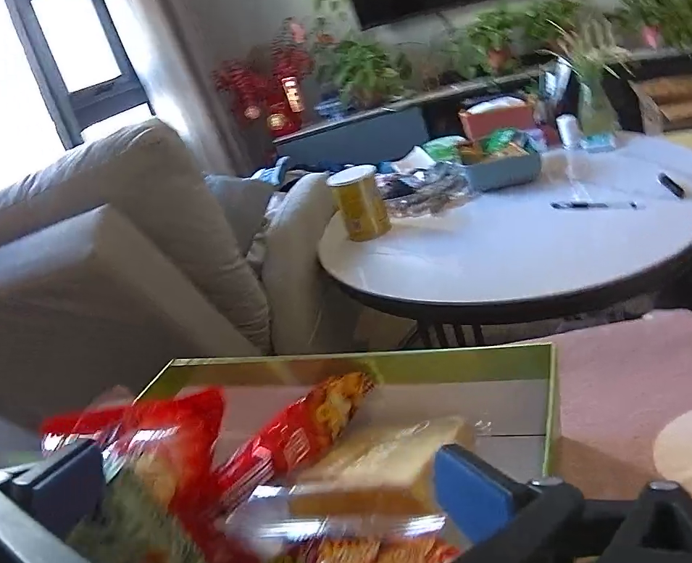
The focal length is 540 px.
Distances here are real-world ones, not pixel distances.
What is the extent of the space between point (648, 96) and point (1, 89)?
2360 millimetres

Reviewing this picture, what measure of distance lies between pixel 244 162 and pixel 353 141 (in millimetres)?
504

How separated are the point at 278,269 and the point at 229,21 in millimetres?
1937

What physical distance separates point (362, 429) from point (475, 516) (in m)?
0.20

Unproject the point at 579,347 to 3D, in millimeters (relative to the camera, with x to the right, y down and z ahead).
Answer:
(169, 44, 361)

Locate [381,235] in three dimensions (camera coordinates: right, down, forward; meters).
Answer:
(0.063, -0.081, 0.948)

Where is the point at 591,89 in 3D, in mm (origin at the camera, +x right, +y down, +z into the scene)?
(537, -412, 1022)

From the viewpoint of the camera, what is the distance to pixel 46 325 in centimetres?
55.4

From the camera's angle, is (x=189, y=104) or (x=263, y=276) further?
(x=189, y=104)

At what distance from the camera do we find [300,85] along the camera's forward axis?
2.27m

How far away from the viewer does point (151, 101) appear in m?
2.18

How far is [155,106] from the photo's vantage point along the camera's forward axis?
7.143 ft

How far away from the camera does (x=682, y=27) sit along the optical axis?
1.83 m

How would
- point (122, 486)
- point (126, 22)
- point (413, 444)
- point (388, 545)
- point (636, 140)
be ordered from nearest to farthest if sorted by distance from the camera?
point (122, 486), point (388, 545), point (413, 444), point (636, 140), point (126, 22)

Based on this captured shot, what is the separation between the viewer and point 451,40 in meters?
2.21

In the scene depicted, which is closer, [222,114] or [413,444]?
[413,444]

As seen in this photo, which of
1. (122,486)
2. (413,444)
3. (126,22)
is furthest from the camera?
(126,22)

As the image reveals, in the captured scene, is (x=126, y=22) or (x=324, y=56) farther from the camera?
(x=324, y=56)

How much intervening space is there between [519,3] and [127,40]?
1.71m

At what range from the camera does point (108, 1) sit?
192.7 centimetres

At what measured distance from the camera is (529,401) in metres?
0.30

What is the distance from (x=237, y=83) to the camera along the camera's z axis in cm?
226.4

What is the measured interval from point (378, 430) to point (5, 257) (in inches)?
19.18
